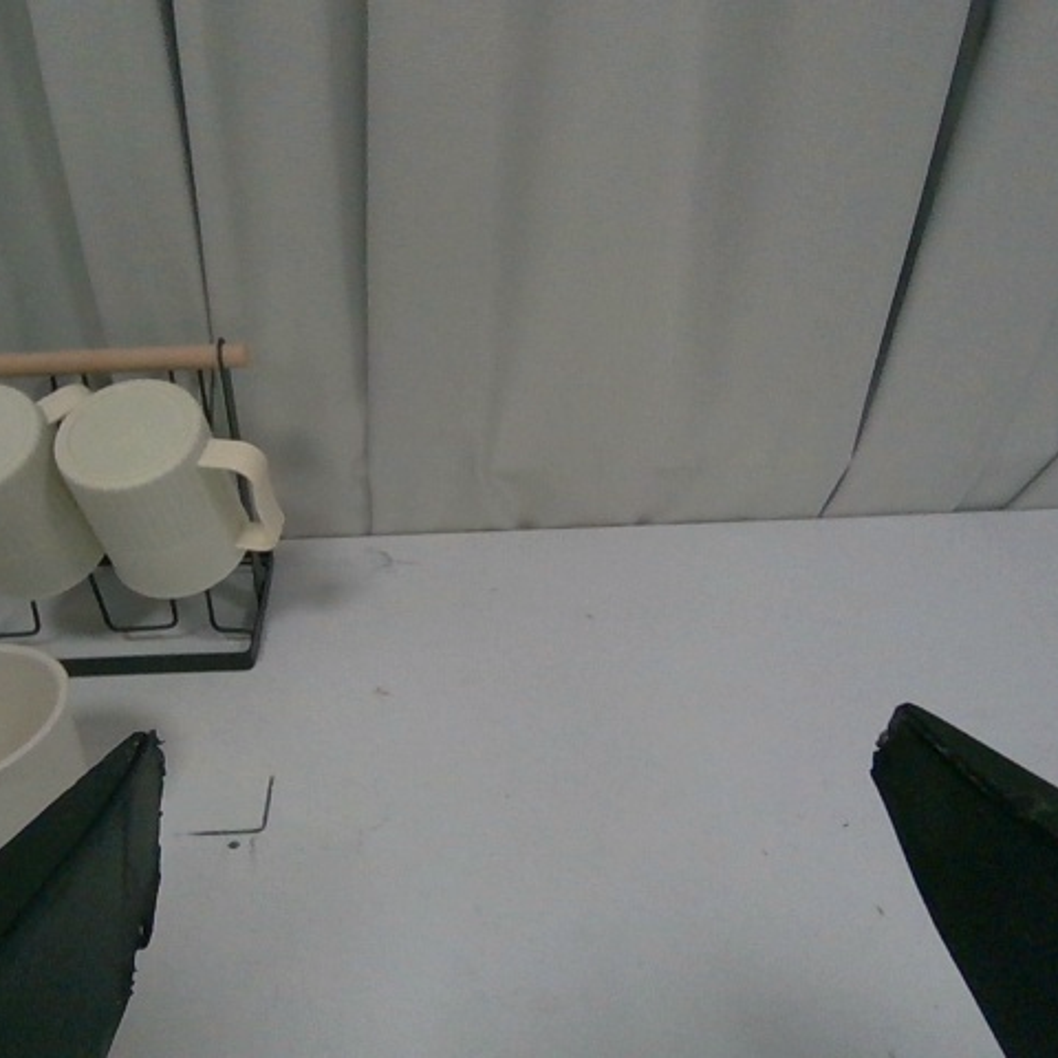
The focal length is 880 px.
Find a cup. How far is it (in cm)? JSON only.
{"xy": [144, 468], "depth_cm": 41.9}
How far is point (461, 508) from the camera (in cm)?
63.5
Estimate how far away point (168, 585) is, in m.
0.48
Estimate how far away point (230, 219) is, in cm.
49.8
